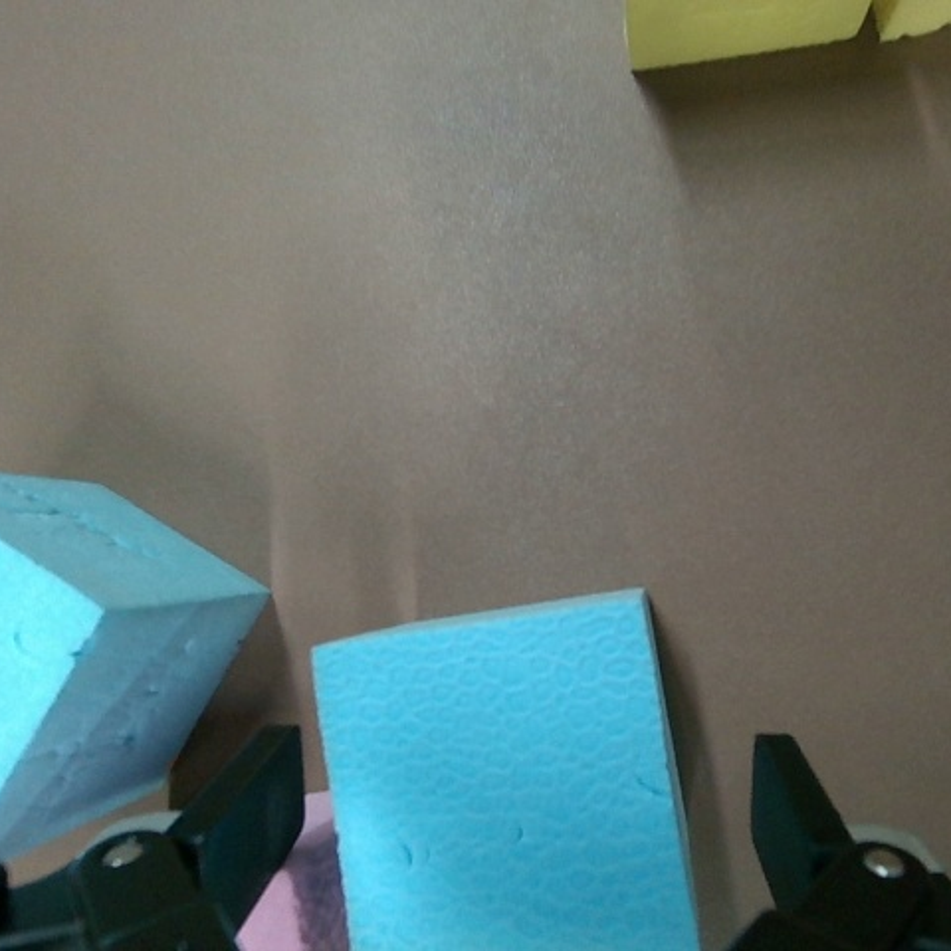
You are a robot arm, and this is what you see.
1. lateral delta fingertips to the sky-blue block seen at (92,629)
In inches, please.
left by 3.1 inches
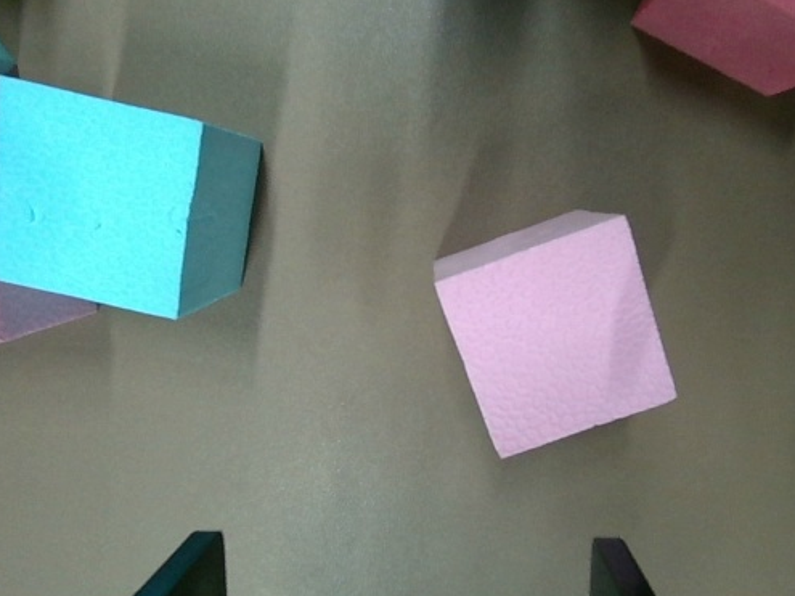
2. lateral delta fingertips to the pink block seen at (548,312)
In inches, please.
right by 1.6 inches
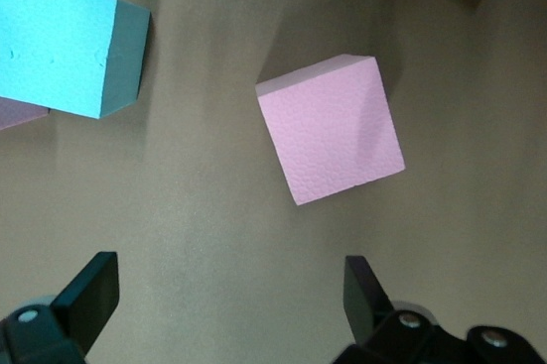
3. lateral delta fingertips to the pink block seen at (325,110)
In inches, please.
right by 1.7 inches
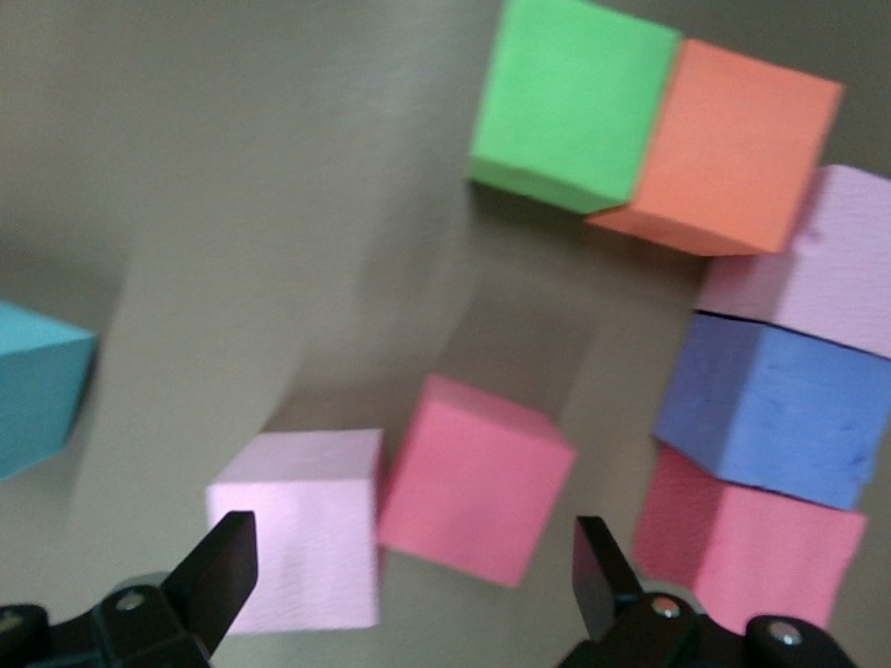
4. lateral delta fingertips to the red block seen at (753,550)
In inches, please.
right by 5.1 inches
